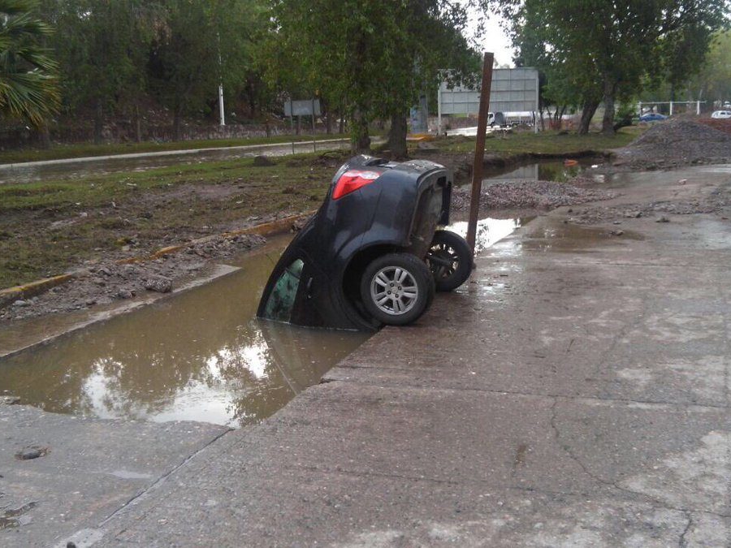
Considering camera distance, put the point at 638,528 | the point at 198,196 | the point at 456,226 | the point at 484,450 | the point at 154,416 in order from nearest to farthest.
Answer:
1. the point at 638,528
2. the point at 484,450
3. the point at 154,416
4. the point at 456,226
5. the point at 198,196

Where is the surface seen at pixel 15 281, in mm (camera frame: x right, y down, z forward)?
(-3766, 79, 8993)

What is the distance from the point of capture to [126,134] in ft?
170

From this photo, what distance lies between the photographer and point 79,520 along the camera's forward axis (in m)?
3.84

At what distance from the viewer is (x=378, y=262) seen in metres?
6.93

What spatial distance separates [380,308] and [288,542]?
143 inches

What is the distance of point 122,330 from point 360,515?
15.8 ft

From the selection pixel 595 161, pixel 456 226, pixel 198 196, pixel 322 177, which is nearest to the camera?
pixel 456 226

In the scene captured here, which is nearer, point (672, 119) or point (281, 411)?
point (281, 411)

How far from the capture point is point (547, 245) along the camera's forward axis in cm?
1065

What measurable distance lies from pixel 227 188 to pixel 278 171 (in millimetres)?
4528

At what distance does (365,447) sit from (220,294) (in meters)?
5.20

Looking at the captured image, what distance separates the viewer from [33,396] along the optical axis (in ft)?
20.0

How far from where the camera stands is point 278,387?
623cm

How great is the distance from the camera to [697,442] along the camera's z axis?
438cm

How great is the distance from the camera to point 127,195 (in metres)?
17.2

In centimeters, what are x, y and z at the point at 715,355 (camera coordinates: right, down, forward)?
(241, 57, 577)

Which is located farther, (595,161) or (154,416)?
(595,161)

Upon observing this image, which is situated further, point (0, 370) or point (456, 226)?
point (456, 226)

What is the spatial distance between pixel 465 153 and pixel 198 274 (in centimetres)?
2010

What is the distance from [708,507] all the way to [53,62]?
1315 cm

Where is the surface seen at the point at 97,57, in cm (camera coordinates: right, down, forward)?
(-1339, -1082, 4176)

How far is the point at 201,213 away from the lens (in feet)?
48.1
